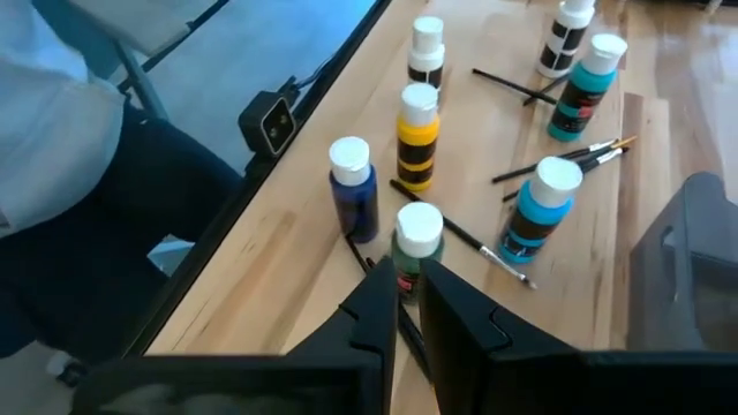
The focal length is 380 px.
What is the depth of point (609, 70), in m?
0.313
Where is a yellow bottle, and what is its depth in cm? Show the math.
Location: (419, 121)
Edge pixels: (398, 137), (437, 137)
Apparent size = 437 - 398 = 39 px
Actual size ≈ 3.1 cm
Distance from the camera = focal length · actual size / apparent size = 380 · 3.1 / 39 = 30.2 cm
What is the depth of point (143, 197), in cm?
68.1
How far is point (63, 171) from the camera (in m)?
0.568
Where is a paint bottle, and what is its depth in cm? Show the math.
Location: (593, 75)
Edge pixels: (570, 77), (602, 96)
Apparent size = √((602 - 570)² + (96 - 77)²) = 37 px
Actual size ≈ 3.3 cm
Distance from the camera = focal length · actual size / apparent size = 380 · 3.3 / 37 = 33.9 cm
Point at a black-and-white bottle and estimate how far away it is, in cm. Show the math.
Location: (555, 65)
Edge pixels: (552, 31), (580, 42)
Apparent size = √((580 - 552)² + (42 - 31)²) = 30 px
Actual size ≈ 3.1 cm
Distance from the camera = focal length · actual size / apparent size = 380 · 3.1 / 30 = 39.3 cm
